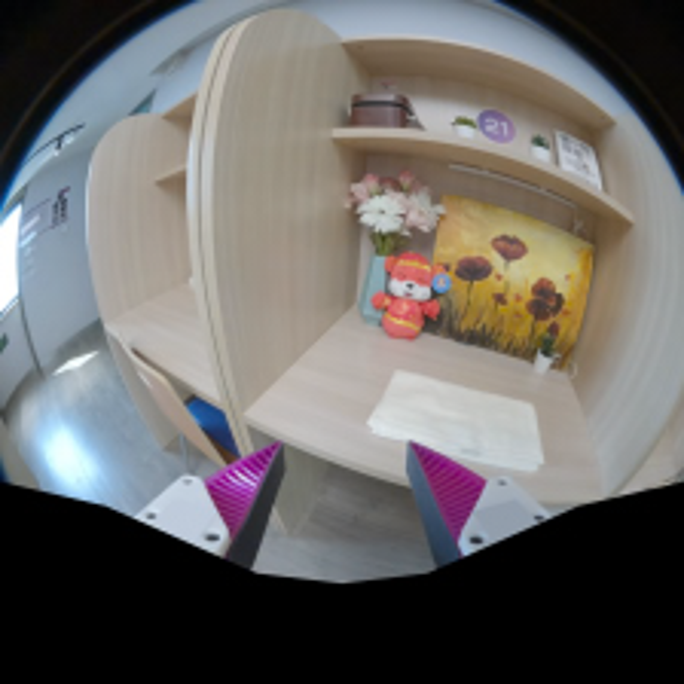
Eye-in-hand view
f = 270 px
Based on this photo, what's the distance between the flower painting located at (511, 276) and the spot at (429, 224)? Use meters. The segment joining the flower painting located at (511, 276) and the spot at (429, 224) has a length of 0.260 m.
Depth reading at the flower painting located at (511, 276)? Use meters. From the lens, the flower painting located at (511, 276) is about 0.588 m away.
What's the distance from my viewpoint to the shelf located at (490, 154)? Use meters. The z-distance from the camera to the shelf located at (490, 154) is 0.361 m.
Who is nearer to the camera, the spot at (343, 203) or the pale folded towel located at (456, 419)? From the camera's viewpoint, the closer of the spot at (343, 203) and the pale folded towel located at (456, 419) is the pale folded towel located at (456, 419).
Work out which of the spot at (456, 300) and the wooden side panel located at (251, 184) is closer to the camera. Comparing how far the spot at (456, 300) and the wooden side panel located at (251, 184) are from the camera, the nearer is the wooden side panel located at (251, 184).
Estimate how far from the lens the light wooden desk located at (322, 392) is. Use meters. Relative to the camera, the light wooden desk located at (322, 392) sits at a depth of 0.510 m.
I'm trying to figure out if the spot at (261, 227) or the spot at (242, 407) is closer to the camera. Which? Of the spot at (261, 227) and the spot at (242, 407), the shallower in depth is the spot at (261, 227).
The spot at (166, 499) nearer to the lens than the spot at (413, 517)? yes
